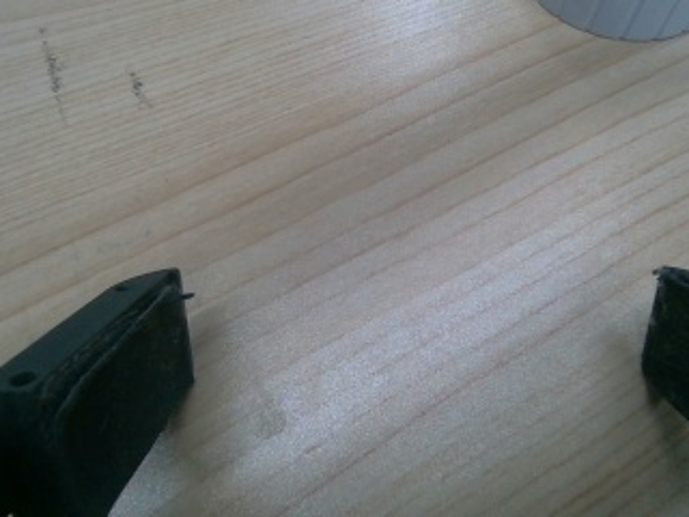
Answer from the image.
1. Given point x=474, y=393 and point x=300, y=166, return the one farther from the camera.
Point x=300, y=166 is more distant.
